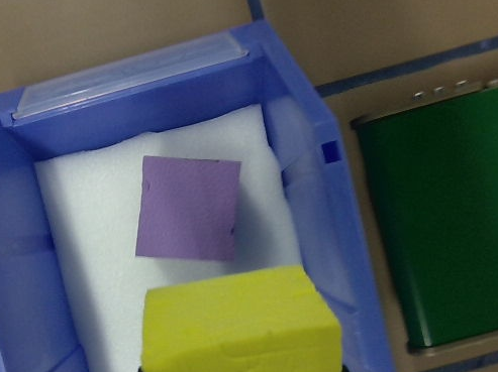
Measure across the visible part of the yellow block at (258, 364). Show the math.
True size ≈ 5.7 cm
Edges: (141, 364), (340, 364)
Size in the image = 340 - 141 = 199 px
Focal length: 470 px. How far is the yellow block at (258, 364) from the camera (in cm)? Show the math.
Distance = focal length · true size / size in the image = 470 · 5.7 / 199 = 13.5 cm
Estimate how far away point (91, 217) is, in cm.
36.4
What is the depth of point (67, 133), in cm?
34.4
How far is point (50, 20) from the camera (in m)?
0.398
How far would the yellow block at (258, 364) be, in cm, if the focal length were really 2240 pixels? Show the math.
Distance = focal length · true size / size in the image = 2240 · 5.7 / 199 = 64.2 cm
